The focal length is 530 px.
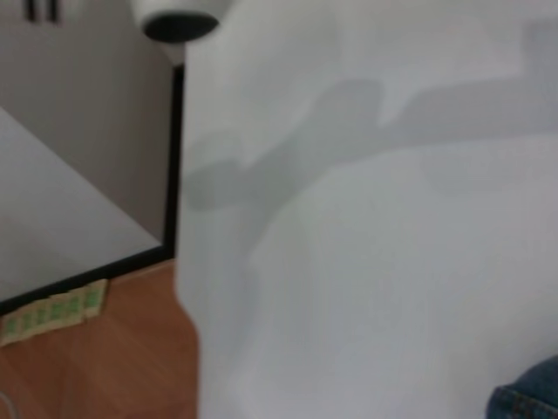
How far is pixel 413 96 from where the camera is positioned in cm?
43.4

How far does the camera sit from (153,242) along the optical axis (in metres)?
1.447

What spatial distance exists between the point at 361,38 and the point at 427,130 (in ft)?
0.456

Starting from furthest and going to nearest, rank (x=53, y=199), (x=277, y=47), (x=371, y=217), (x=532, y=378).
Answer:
(x=53, y=199), (x=277, y=47), (x=371, y=217), (x=532, y=378)

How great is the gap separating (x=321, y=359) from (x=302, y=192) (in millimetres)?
139

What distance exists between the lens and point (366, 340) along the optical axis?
0.338 meters

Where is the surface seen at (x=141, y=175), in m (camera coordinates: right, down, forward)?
(-0.391, -0.095, 1.447)

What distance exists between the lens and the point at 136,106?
1518 millimetres

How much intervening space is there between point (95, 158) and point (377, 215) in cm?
103.5

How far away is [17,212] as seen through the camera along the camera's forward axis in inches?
49.89

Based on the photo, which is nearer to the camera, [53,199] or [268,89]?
[268,89]

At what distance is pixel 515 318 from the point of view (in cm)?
31.0

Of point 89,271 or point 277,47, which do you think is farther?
point 89,271

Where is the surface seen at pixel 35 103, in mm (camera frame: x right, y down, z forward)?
(-524, -226, 1120)

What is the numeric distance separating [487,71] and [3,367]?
1.531 m

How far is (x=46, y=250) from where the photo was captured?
1403mm

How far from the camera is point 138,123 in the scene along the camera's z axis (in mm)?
1500

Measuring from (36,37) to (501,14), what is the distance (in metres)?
1.054

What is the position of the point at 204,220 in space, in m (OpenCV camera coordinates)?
(-0.069, 0.008, 0.451)

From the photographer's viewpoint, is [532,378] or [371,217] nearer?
[532,378]

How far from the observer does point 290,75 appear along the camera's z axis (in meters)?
0.512

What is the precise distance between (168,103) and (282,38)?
4.056 feet

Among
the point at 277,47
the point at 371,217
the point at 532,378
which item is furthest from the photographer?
the point at 277,47
